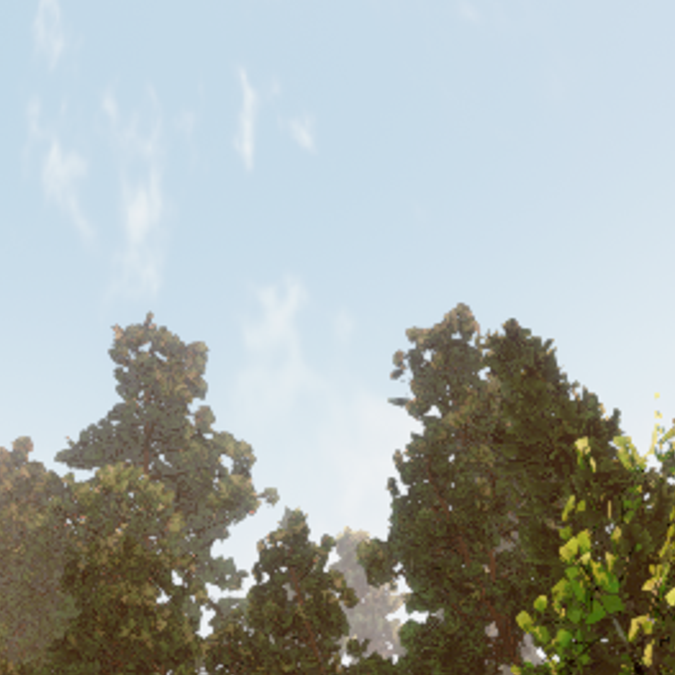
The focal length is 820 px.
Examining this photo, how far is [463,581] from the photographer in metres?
42.1

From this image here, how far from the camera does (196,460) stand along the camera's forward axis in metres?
69.7

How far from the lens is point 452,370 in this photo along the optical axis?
211ft

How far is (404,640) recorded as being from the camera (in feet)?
132

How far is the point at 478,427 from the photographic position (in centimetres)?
5649

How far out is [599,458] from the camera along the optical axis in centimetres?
4077

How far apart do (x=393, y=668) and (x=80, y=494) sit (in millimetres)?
25546

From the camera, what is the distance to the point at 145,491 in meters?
61.3

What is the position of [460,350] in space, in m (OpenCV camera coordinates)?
(8.60, 1.06, 60.85)

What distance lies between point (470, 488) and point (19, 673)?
27301 millimetres

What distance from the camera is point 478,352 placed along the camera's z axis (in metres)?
60.5

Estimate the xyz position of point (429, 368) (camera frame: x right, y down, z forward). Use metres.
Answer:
(6.61, 2.45, 62.83)

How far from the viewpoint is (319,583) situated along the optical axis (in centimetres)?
4914

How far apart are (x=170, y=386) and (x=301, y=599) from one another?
90.4 feet

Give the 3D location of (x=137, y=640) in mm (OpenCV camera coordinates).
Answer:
(-10780, 16176, 43012)

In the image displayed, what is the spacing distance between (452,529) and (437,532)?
83 cm
